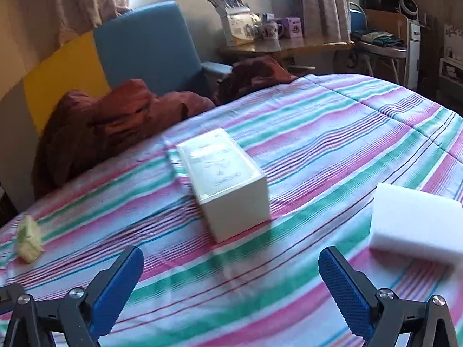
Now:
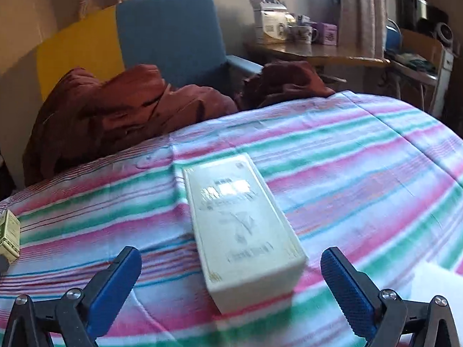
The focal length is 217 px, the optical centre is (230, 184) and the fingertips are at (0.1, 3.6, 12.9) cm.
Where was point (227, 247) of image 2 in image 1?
[212, 179]
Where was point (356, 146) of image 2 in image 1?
[316, 115]
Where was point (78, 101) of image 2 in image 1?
[81, 115]
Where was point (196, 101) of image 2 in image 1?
[179, 104]
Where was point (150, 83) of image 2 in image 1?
[140, 93]
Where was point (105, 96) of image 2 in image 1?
[104, 108]
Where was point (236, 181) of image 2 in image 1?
[215, 144]
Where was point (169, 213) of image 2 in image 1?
[170, 186]
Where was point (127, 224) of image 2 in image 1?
[138, 200]
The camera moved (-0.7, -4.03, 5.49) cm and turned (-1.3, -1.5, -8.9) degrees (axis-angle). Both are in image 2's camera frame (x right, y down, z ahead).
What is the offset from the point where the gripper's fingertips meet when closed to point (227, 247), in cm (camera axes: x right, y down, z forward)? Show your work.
Match in image 1: (212, 179)
Lens distortion: small
Without the rotation = (212, 179) rotated by (1.3, 1.5, 8.9) degrees = (219, 172)
Parallax in y = 172 - 247 = -75 px
Pixels from centre = 172 - 184 = -12 px
Depth = (focal length * move down - pixels from centre * move ahead) / parallax = (217 * (-4.03) - (-12) * 5.49) / (-75) = (-874.51 - (-65.88)) / (-75) = -808.63 / (-75) = 10.8 cm
Right of the camera = (x - centre x) * depth / focal length = (227 - 230) * 10.8 / 217 = -0.1 cm
Down from the camera = (y - centre y) * depth / focal length = (247 - 184) * 10.8 / 217 = 3.1 cm
Offset = (right, down, depth) - fingertips = (-0.1, 3.1, 10.8) - (0.1, 3.6, 12.9) = (-0.2, -0.5, -2.1) cm
Would closing now pinch that exact spot? yes
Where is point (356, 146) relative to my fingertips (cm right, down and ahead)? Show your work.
Match in image 1: (316, 115)
Lens distortion: too large to triangulate
Depth ~ 23.3 cm
Right of the camera ~ 15.6 cm
Down from the camera ~ -4.7 cm
Offset = (right, down, depth) - fingertips = (15.6, -4.7, 23.3) - (0.1, 3.6, 12.9) = (15.5, -8.3, 10.4) cm
Would closing now pinch that exact spot? no
